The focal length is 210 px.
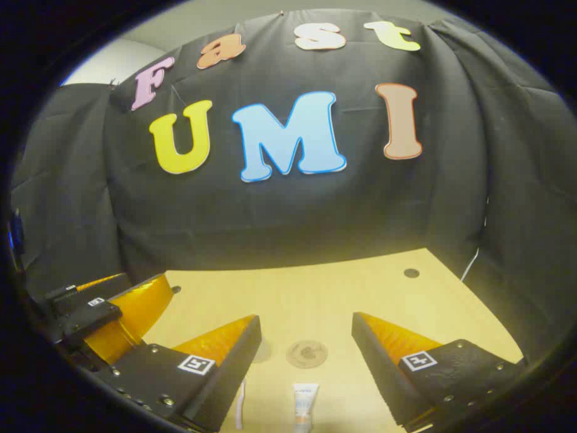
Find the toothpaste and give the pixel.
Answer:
(304, 409)

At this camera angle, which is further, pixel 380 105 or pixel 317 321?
pixel 380 105

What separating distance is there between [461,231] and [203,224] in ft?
3.304

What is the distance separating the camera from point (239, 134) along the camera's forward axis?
588 mm

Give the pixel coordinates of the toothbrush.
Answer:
(239, 403)

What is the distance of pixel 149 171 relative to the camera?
637 millimetres

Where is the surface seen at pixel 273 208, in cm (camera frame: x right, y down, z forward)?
(-5.1, -3.0, 67.0)

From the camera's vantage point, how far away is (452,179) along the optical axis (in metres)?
0.541

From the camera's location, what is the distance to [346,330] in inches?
14.95

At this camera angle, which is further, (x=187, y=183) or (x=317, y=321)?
(x=187, y=183)

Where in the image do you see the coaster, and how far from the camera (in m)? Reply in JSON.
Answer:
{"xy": [307, 353], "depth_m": 0.331}

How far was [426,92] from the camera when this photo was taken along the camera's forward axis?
1.533 feet

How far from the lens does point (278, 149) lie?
0.599m

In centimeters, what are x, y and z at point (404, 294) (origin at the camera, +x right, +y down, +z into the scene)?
(31.5, 24.3, 44.3)

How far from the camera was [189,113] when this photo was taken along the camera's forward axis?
1.823 feet

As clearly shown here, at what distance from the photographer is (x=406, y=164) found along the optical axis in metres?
0.583

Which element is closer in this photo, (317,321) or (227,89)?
(317,321)

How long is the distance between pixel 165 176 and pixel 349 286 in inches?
30.49

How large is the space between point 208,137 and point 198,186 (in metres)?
0.196

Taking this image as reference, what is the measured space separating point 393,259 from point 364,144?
464 mm
